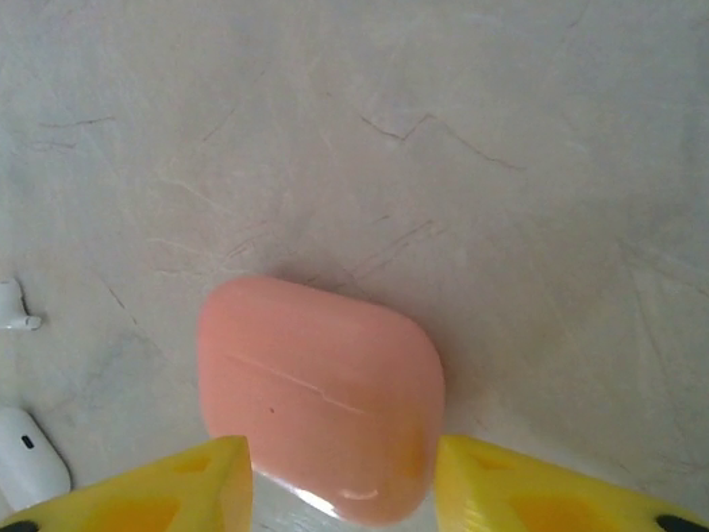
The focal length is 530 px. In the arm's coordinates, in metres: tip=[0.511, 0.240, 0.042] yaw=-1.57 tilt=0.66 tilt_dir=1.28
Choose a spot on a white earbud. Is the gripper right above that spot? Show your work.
White earbud: at (4, 312)
Going straight down, the gripper lands at: (356, 450)
Offset right in the image ≈ -0.195 m
Offset up in the image ≈ -0.022 m (as if seen from straight overhead; perspective puts the point's pixel above the landing spot)
Image right, in the arm's axes = (cos(yaw), sin(yaw)) = (cos(-1.57), sin(-1.57)) = (0.001, -1.000)
Image up, in the arm's axes = (-sin(yaw), cos(yaw)) = (1.000, 0.001)
Move = offset right * image right + offset up * image up = -0.195 * (0.001, -1.000) + (-0.022) * (1.000, 0.001) = (-0.022, 0.195) m
Target = tip + move = (0.511, 0.240) + (-0.022, 0.195) = (0.489, 0.435) m
Distance to move = sqrt((-0.022)^2 + 0.195^2) = 0.196 m
Lined up (within 0.02 m)? 0.196 >= 0.02, so no
